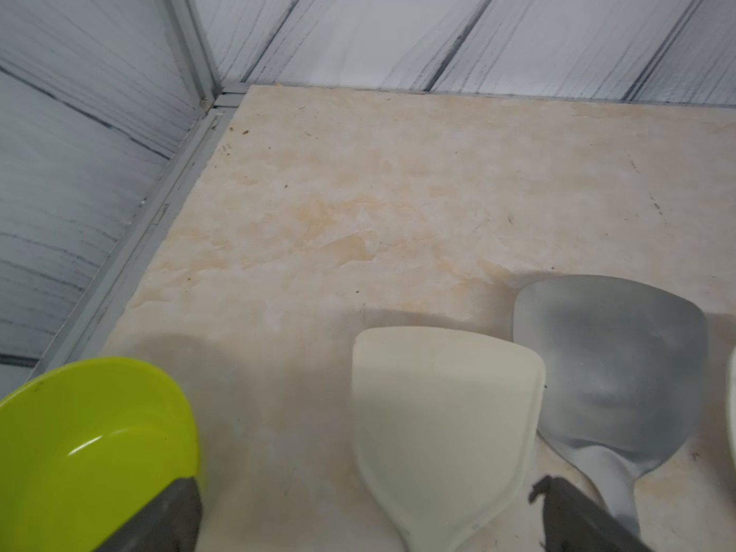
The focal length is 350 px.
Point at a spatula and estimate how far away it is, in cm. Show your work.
Location: (446, 386)
Edge pixels: (355, 453), (526, 459)
Size in pixels = √((526 − 355)² + (459 − 453)²) = 171 px
Real size ≈ 8.1 cm
Depth = focal length × real size ÷ size in pixels = 350 × 8.1 ÷ 171 = 16.6 cm
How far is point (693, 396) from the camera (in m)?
0.182
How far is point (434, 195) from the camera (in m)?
0.307
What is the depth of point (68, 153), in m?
0.295
